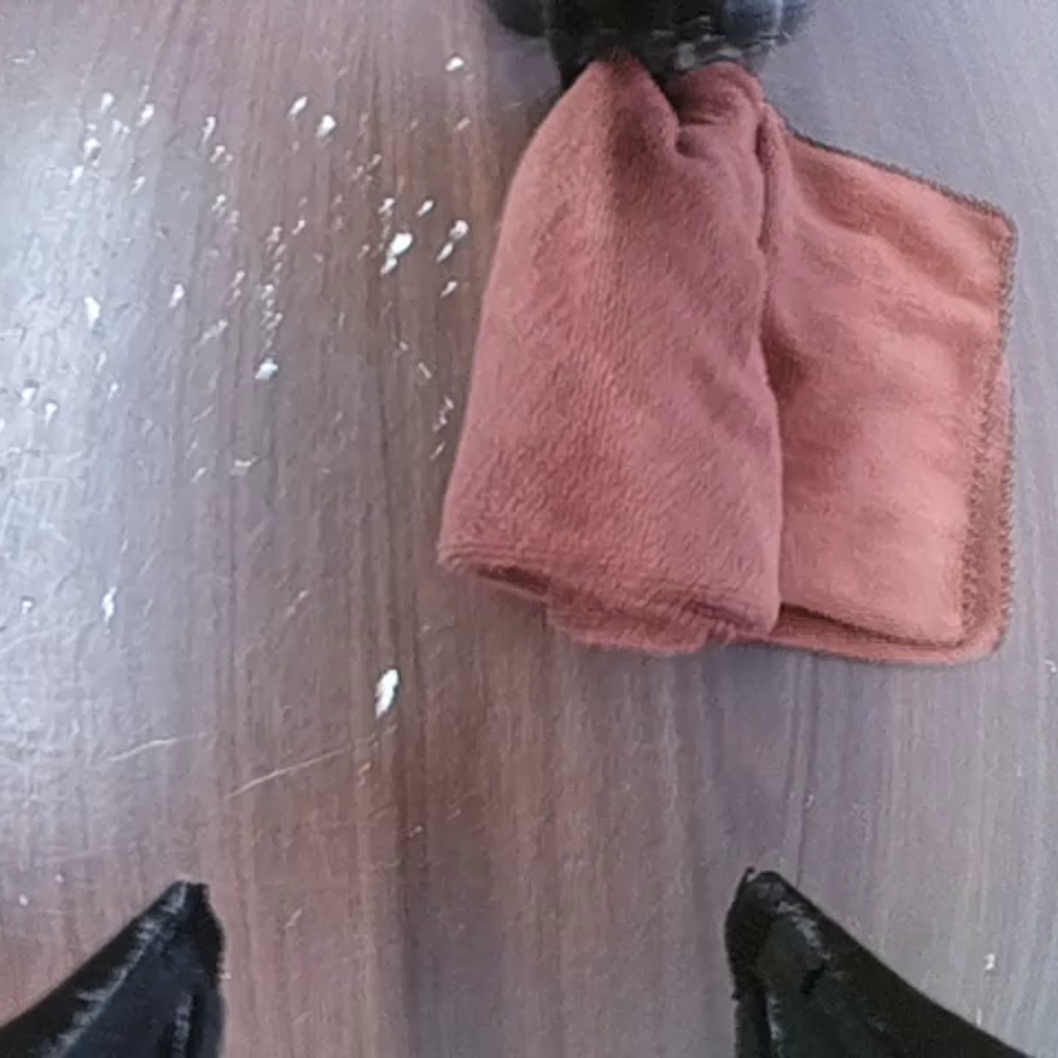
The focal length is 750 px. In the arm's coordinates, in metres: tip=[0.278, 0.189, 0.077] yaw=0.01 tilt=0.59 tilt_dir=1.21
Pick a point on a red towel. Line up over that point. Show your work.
Red towel: at (741, 417)
Spot straight below the gripper: (404, 812)
Error right in the picture ≈ 0.055 m
Error up in the picture ≈ 0.078 m
Picture right, in the arm's axes = (cos(yaw), sin(yaw)) = (cos(0.01), sin(0.01)) = (1.000, 0.010)
Picture up, in the arm's axes = (-sin(yaw), cos(yaw)) = (-0.010, 1.000)
Move = error right × picture right + error up × picture up = 0.055 × (1.000, 0.010) + 0.078 × (-0.010, 1.000) = (0.054, 0.079) m
Goal = tip + move = (0.278, 0.189) + (0.054, 0.079) = (0.332, 0.268) m
Length of the move = √(0.054² + 0.079²) = 0.096 m
Lined up already (within 0.02 m)? 0.096 ≥ 0.02, so no
